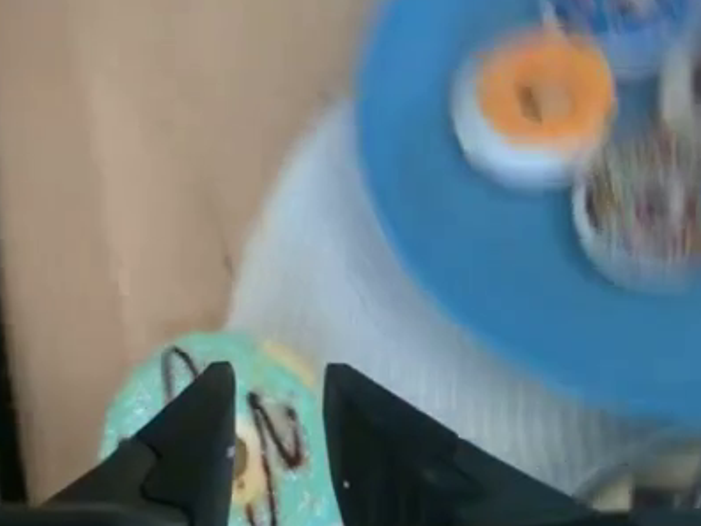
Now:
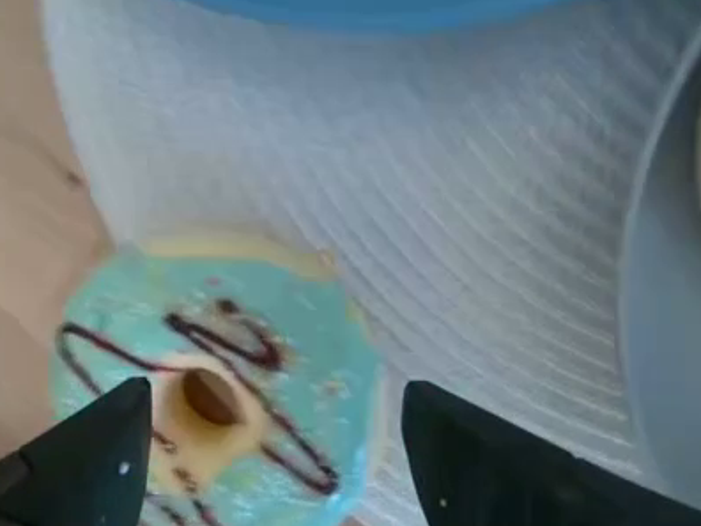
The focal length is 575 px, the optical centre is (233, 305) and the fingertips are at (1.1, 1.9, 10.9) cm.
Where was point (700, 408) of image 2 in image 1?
out of view
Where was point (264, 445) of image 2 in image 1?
[250, 507]
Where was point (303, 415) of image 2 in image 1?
[288, 505]
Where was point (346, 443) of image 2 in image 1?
out of view
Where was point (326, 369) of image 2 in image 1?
[319, 489]
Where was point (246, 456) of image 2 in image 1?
[236, 506]
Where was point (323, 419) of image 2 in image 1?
[297, 516]
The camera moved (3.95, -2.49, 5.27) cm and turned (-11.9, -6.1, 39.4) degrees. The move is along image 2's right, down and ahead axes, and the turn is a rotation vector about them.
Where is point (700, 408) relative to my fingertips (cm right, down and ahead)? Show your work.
In image 1: out of view, so can't triangulate
Depth ≈ 10.9 cm
Right of the camera ≈ 9.0 cm
Down from the camera ≈ 2.0 cm
From the fingertips = (right, down, depth) − fingertips = (9.0, 2.0, 10.9) − (1.1, 1.9, 10.9) = (7.9, 0.1, 0.0) cm
Between the fingers? no
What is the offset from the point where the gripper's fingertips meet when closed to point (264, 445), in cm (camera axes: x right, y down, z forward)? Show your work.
In image 1: (250, 507)
Lens distortion: small
Without the rotation = (250, 507) rotated by (11.9, 6.1, -39.4) degrees = (388, 317)
Parallax in y = 317 − 445 = -128 px
Pixels from centre = 317 − 305 = 12 px
Depth = (focal length × move down − pixels from centre × move ahead) / parallax = (575 × (-2.49) − 12 × 5.27) / (-128) = (-1431.75 − 63.24) / (-128) = -1494.99 / (-128) = 11.7 cm
Right of the camera = (x − centre x) × depth / focal length = (264 − 233) × 11.7 / 575 = 0.6 cm
Down from the camera = (y − centre y) × depth / focal length = (445 − 305) × 11.7 / 575 = 2.8 cm
From the fingertips = (right, down, depth) − fingertips = (0.6, 2.8, 11.7) − (1.1, 1.9, 10.9) = (-0.5, 0.9, 0.8) cm
Between the fingers? maybe
